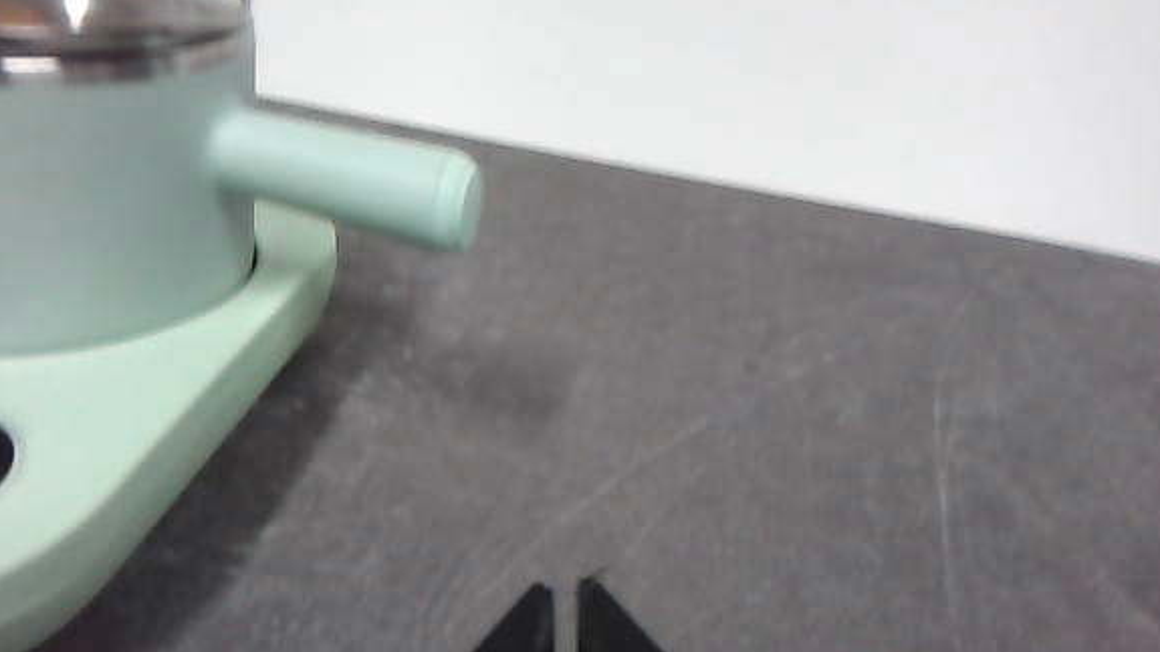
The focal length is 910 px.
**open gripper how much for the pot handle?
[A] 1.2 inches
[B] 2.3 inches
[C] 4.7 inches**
[A]

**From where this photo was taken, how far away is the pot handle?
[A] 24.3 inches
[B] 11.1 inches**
[B]

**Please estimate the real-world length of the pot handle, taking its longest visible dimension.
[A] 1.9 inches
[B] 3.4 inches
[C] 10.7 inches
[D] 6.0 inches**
[B]

